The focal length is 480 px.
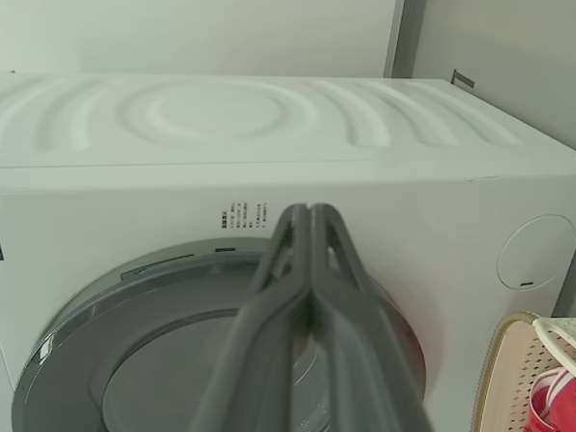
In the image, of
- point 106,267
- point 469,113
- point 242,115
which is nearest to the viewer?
point 106,267

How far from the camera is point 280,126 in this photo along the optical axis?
0.460 m

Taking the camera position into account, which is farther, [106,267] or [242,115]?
[242,115]

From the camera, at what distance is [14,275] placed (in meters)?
0.369

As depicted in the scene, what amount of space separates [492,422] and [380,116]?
13.98 inches

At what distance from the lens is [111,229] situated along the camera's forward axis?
0.361 metres

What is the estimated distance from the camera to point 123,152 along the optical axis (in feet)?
1.290

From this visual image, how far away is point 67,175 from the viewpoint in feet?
1.173

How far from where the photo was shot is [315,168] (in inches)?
15.72

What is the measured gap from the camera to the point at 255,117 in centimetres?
47.2

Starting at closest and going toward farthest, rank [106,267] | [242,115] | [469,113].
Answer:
[106,267], [242,115], [469,113]

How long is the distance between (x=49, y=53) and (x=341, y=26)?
1.614 feet

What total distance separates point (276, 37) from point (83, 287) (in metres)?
0.572

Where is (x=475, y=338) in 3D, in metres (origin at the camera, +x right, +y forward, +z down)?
(0.198, 0.518, 0.129)

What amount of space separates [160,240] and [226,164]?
0.261 ft

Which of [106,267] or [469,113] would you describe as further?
[469,113]

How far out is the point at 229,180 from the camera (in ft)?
1.208

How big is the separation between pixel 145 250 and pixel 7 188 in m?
0.107

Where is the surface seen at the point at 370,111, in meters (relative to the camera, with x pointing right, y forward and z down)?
(0.088, 0.509, -0.112)

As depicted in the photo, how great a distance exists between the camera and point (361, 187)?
39.0 cm

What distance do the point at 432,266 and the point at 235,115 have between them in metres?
0.238

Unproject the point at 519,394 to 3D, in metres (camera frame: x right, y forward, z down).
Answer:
(0.243, 0.517, 0.187)
